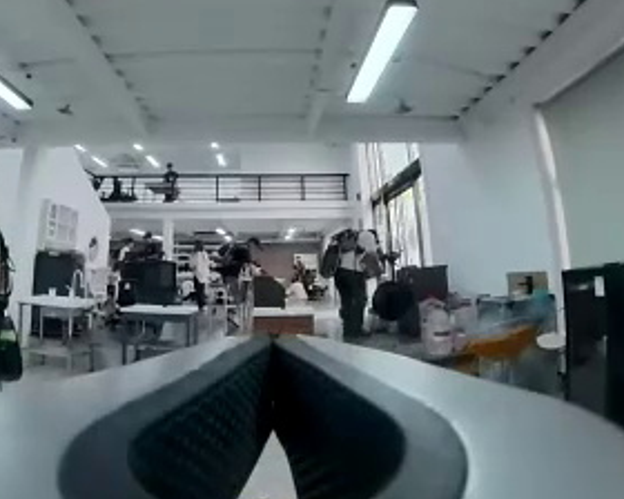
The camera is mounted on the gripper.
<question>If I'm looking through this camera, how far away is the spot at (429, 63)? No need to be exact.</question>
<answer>From the lens, the spot at (429, 63) is about 2.7 metres away.</answer>
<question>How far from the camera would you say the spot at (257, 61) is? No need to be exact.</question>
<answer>The spot at (257, 61) lies at roughly 2.5 metres from the camera.</answer>
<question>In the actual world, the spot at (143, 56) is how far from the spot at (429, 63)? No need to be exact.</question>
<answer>Straight-line distance, the spot at (143, 56) to the spot at (429, 63): 2.6 metres.</answer>
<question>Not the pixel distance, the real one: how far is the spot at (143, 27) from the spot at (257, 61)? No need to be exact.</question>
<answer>The 3D distance between the spot at (143, 27) and the spot at (257, 61) comes to 1.0 metres.</answer>
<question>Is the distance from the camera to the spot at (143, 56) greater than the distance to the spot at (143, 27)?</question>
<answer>Yes.</answer>
